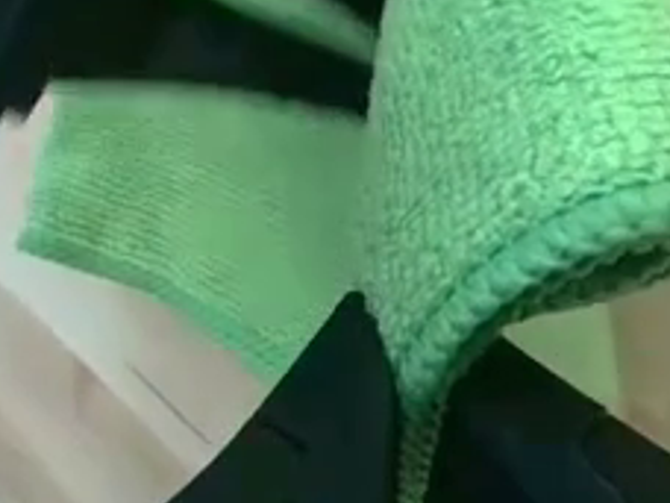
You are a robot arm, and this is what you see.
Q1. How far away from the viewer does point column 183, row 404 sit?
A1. approx. 0.255 metres

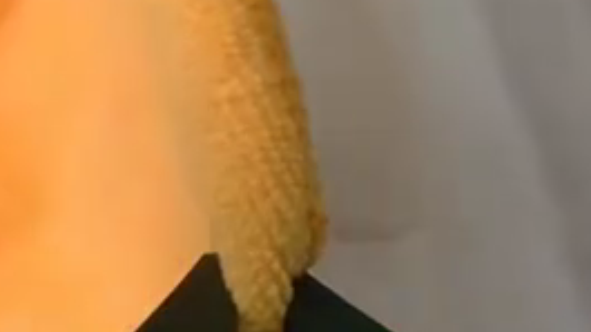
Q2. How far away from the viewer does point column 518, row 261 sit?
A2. approx. 0.259 metres

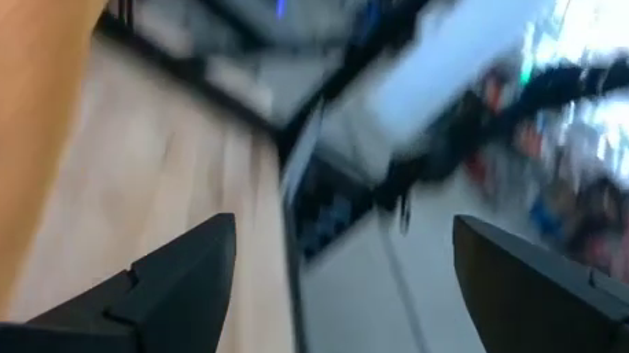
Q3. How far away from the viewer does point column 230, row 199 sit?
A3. approx. 0.543 metres

